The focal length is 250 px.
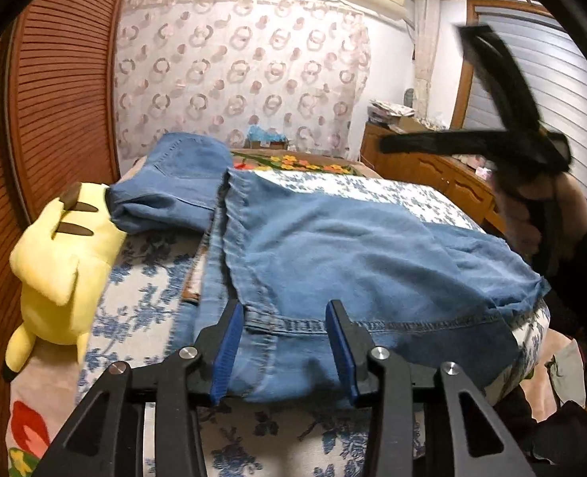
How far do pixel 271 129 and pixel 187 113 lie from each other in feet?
2.397

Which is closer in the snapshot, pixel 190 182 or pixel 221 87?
pixel 190 182

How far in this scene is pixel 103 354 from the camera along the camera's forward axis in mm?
132

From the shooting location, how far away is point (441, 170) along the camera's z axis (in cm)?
142.0

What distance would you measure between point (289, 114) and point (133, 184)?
199.1 cm

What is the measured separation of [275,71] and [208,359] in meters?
2.143

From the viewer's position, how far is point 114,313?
0.540 feet

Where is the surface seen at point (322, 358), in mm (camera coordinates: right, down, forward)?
(17, 66, 125)

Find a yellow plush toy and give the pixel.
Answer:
(58, 266)

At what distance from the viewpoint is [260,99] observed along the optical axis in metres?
1.799

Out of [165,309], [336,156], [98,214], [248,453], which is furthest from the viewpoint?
[336,156]

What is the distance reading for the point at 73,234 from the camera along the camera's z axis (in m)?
0.334

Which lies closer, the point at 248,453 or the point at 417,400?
the point at 417,400

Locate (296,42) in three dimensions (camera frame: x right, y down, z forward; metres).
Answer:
(0.048, -1.614, 1.558)

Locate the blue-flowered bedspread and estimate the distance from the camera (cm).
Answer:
(389, 190), 48.7 cm

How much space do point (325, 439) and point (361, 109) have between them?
2423 millimetres

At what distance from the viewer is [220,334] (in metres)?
0.085

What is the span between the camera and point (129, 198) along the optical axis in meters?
0.201

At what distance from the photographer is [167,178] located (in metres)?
0.262
